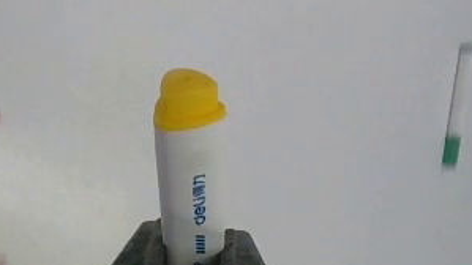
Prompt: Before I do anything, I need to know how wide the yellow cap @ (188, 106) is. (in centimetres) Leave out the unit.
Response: 1.1

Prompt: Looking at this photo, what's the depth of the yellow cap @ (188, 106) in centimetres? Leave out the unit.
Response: 11.1

